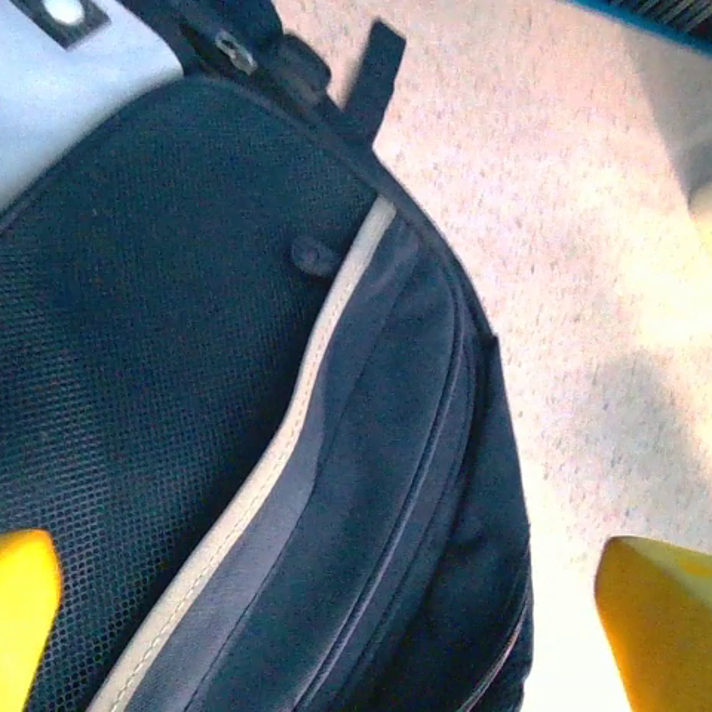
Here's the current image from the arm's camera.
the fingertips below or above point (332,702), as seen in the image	Above.
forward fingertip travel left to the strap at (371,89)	318 millimeters.
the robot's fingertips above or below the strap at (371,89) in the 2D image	Below.
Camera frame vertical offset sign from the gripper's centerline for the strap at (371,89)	Up.
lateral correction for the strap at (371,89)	Right.
